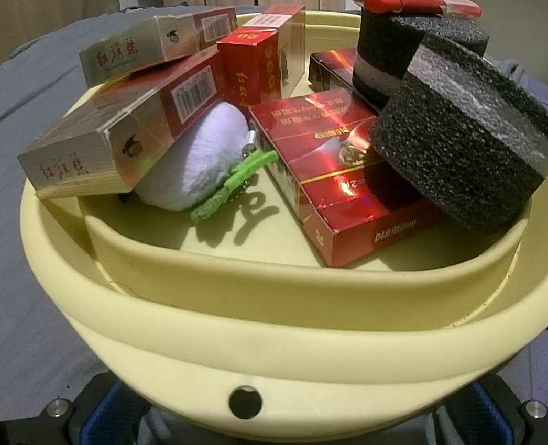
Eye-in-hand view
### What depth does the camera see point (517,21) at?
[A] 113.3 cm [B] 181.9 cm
[A] 113.3 cm

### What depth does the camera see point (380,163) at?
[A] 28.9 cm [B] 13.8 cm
[B] 13.8 cm

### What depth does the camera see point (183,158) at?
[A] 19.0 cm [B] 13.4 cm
[B] 13.4 cm

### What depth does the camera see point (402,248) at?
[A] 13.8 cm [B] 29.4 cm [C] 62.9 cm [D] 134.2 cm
[A] 13.8 cm

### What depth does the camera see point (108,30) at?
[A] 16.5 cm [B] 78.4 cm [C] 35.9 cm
[C] 35.9 cm

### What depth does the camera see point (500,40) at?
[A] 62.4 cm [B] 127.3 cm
[B] 127.3 cm

